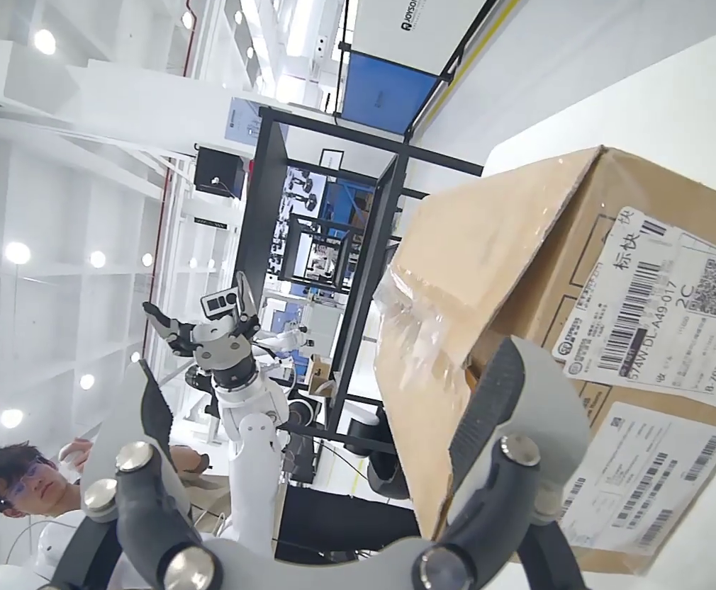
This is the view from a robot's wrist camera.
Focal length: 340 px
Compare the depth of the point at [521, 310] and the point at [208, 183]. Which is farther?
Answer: The point at [208, 183] is more distant.
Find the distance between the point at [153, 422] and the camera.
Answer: The camera is 0.09 m from the point at [153, 422].
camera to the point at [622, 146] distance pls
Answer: The point at [622, 146] sits about 0.35 m away.
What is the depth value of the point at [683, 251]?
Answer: Roughly 0.17 m from the viewpoint.
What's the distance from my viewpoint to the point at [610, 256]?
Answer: Its depth is about 0.17 m.
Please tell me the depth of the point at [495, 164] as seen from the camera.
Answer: Maybe 0.64 m.
